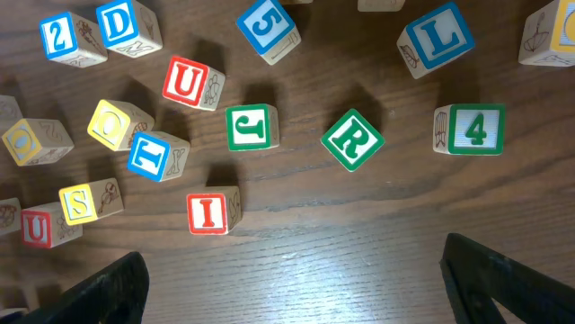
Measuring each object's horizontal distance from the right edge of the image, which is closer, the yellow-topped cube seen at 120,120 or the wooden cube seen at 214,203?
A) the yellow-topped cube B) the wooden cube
B) the wooden cube
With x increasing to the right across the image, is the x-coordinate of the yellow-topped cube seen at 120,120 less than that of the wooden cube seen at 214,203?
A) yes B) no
A) yes
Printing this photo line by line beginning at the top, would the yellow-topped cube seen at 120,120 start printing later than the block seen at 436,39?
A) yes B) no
A) yes
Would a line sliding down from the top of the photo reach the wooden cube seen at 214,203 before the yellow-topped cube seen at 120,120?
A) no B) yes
A) no
